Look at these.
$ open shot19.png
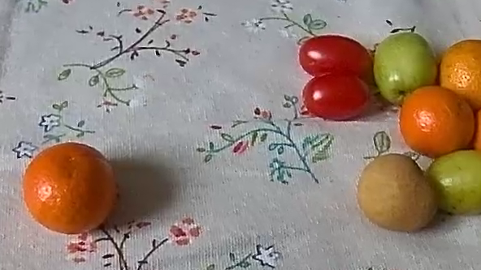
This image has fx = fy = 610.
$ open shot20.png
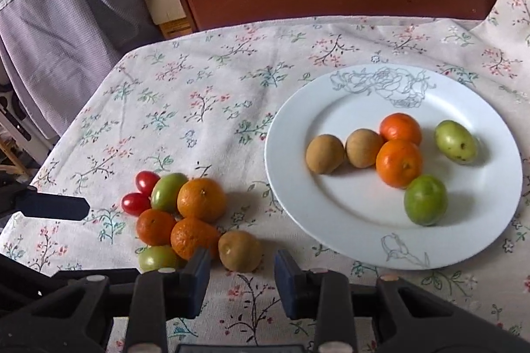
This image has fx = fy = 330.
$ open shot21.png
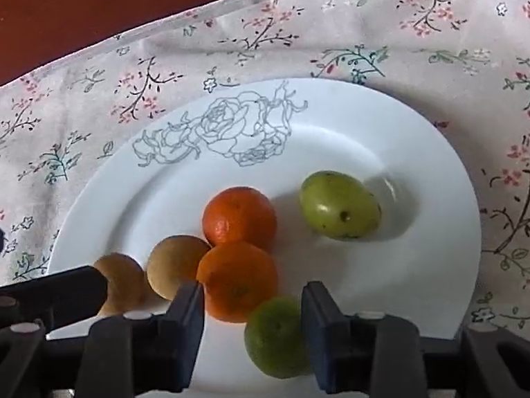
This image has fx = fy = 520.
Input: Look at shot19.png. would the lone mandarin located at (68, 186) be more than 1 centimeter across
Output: yes
